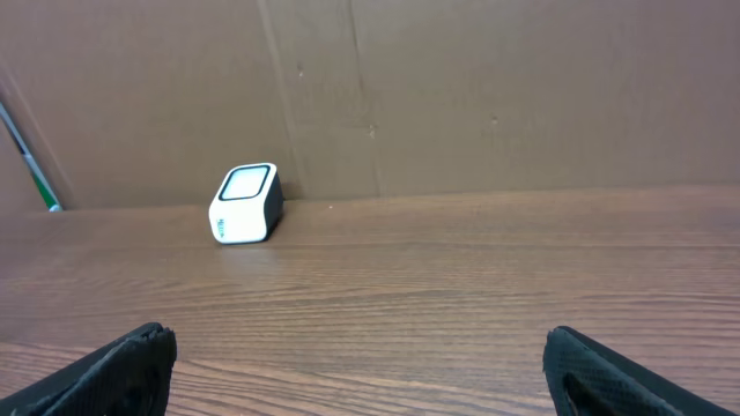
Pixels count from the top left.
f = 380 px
What's the depth to the surface at column 522, row 283, in centimetres? Approx. 39.8 centimetres
From this vantage point, how far off is the surface at column 339, row 171, in centimetres? Approx. 67.4 centimetres
ok so the surface at column 535, row 385 and the surface at column 474, row 42, which one is further away from the camera in this shot The surface at column 474, row 42
Tell me the distance between the camera and the surface at column 282, row 57. (in centimetres) Approx. 60.6 centimetres
How far does the camera sit from the surface at column 607, row 95, in centimetres? Approx. 51.5 centimetres
The surface at column 448, row 95: more than 30 centimetres from the lens or not? (Y/N) Y
